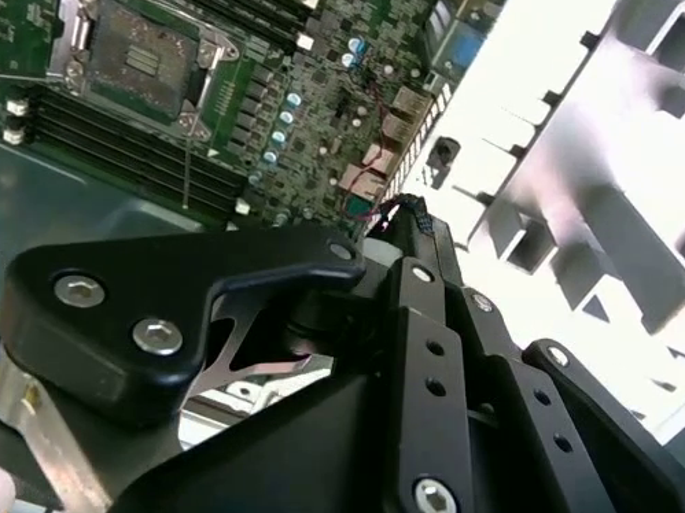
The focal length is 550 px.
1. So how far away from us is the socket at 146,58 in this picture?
About 33.5 cm.
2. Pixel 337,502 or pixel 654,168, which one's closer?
Pixel 337,502.
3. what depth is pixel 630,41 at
About 30.4 cm.
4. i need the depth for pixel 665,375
About 45.0 cm.
